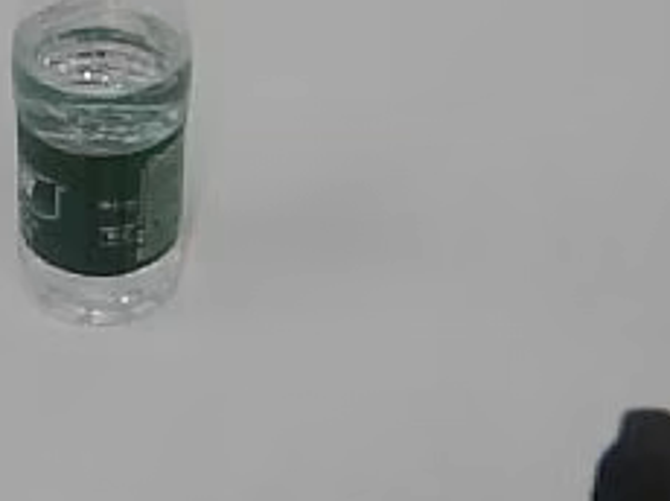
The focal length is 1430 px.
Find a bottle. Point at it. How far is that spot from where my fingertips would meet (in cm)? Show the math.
Where the fingertips would meet: pixel (217, 463), depth ~ 12.1 cm
Bottle: pixel (94, 97), depth ~ 45.5 cm
Forward = object depth - fingertip depth = 45.5 - 12.1 = 33.4 cm
Right of the fingertips ~ -4.2 cm
Down from the fingertips ~ -4.6 cm
Distance = sqrt(forward**2 + right**2 + down**2) = sqrt(33.4**2 + (-4.2)**2 + (-4.6)**2) = 34.0 cm
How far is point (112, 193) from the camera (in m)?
0.473
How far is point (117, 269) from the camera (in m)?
0.495
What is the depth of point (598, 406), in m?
0.494
